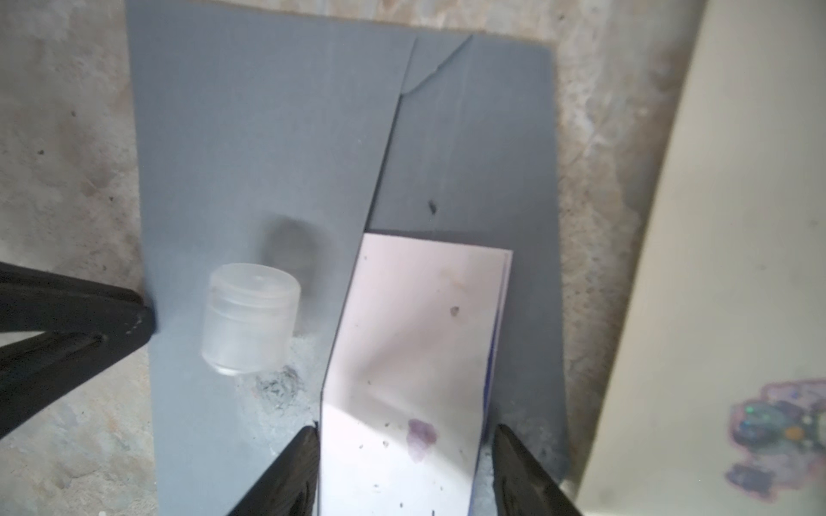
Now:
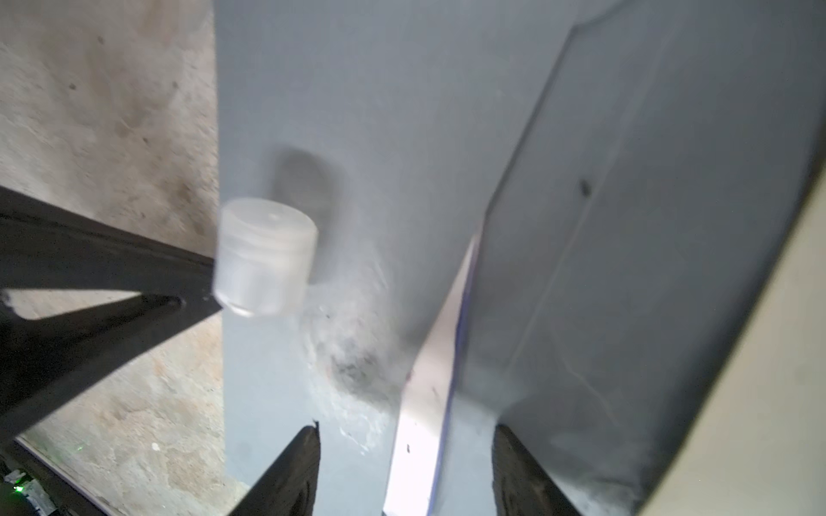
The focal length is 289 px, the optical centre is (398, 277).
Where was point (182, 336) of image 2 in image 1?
[139, 387]
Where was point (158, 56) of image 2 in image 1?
[129, 128]
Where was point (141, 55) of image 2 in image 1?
[112, 126]
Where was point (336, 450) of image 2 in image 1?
hidden
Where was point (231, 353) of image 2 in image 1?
[190, 400]
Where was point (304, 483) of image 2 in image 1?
on the gripper
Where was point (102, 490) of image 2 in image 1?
out of view
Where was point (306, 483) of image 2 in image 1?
on the gripper
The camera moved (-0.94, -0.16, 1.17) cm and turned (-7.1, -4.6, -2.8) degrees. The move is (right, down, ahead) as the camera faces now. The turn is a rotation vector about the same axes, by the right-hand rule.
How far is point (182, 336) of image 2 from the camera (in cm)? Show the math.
Match in image 1: (139, 387)
Lens distortion: small, but non-square pixels can throw off triangulation
Estimated depth: about 14.2 cm
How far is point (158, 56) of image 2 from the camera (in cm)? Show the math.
Match in image 1: (129, 128)
Lens distortion: small, but non-square pixels can throw off triangulation
Estimated depth: about 9.6 cm
